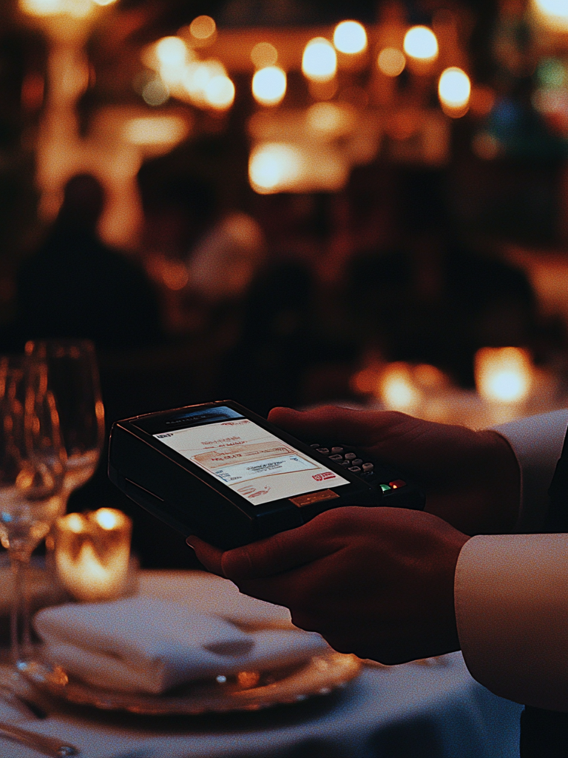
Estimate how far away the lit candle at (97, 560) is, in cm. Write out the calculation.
Edges: (94, 510), (94, 601)
Real span ≈ 6.7 cm
Span in the image = 601 - 510 = 91 px
Focal length ≈ 1810 px
Distance = focal length * real span / span in the image = 1810 * 6.7 / 91 = 133.3 cm
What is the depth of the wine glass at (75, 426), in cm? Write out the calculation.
Edges: (39, 340), (81, 485)
Real span ≈ 10.7 cm
Span in the image = sqrt((81 - 39)^2 + (485 - 340)^2) = 151 px
Distance = focal length * real span / span in the image = 1810 * 10.7 / 151 = 128.3 cm
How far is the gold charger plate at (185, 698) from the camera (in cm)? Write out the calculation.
Edges: (48, 694), (361, 666)
Real span ≈ 19.7 cm
Span in the image = sqrt((361 - 48)^2 + (694 - 666)^2) = 314 px
Distance = focal length * real span / span in the image = 1810 * 19.7 / 314 = 113.6 cm
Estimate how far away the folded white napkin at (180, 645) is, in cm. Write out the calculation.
Edges: (34, 627), (327, 645)
Real span ≈ 18.7 cm
Span in the image = sqrt((327 - 34)^2 + (645 - 627)^2) = 294 px
Distance = focal length * real span / span in the image = 1810 * 18.7 / 294 = 115.1 cm
